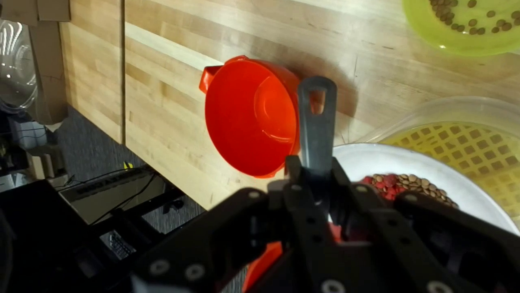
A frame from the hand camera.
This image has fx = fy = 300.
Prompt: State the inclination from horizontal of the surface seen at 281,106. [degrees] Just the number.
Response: 1

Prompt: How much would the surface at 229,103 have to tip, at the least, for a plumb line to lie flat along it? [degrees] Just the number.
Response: 14

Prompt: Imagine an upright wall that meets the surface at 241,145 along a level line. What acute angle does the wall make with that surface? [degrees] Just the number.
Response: 13

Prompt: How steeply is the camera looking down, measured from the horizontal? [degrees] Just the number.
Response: 49

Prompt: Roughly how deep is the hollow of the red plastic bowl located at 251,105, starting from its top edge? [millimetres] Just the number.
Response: 75

